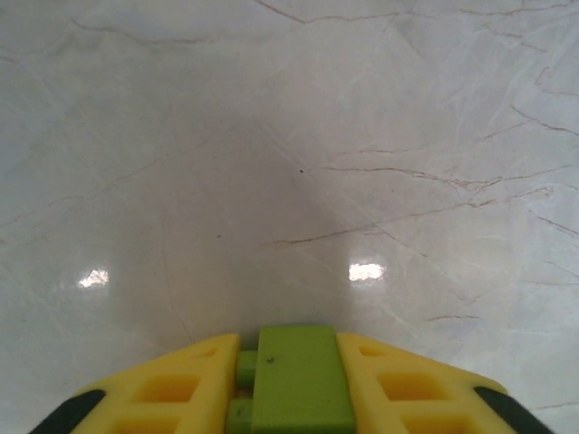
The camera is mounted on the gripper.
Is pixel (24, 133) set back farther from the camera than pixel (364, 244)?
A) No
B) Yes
A
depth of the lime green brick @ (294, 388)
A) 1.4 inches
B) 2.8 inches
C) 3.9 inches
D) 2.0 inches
B
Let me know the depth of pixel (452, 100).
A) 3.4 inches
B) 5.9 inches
A
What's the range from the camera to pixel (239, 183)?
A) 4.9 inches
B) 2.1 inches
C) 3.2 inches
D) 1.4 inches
C
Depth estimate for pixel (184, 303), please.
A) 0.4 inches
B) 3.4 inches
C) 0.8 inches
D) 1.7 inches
B
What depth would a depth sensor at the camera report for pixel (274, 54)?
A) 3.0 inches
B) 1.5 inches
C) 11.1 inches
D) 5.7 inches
A
